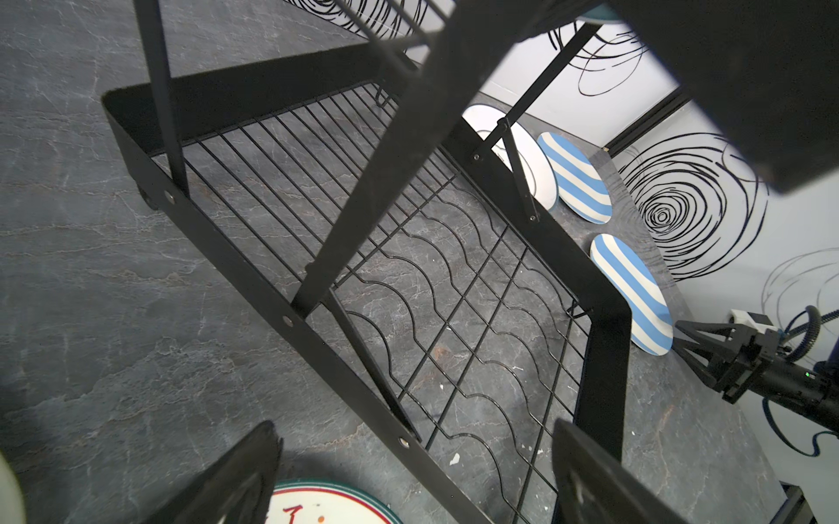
Q: Which side would I find the dish rack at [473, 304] on relative to my fingers, left or right? Answer in a sentence.
A: To line up with the dish rack, the gripper must shift right.
Q: Looking down the gripper's axis, how far ahead of the tips is the dish rack, in cm? Answer in a sentence.
A: For the fingertips to be even with the dish rack, the arm must advance 19.9 centimetres.
